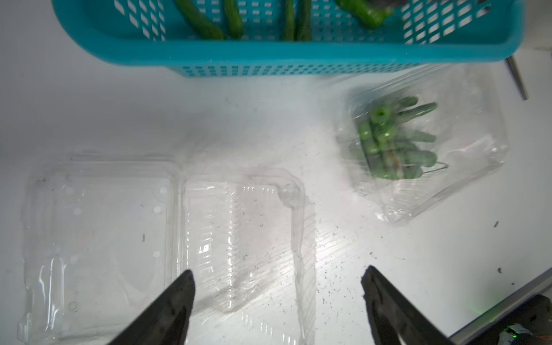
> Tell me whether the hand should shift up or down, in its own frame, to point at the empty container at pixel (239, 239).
down
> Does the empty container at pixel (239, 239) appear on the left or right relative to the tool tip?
left
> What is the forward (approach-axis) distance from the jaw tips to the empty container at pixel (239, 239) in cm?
10.1 centimetres
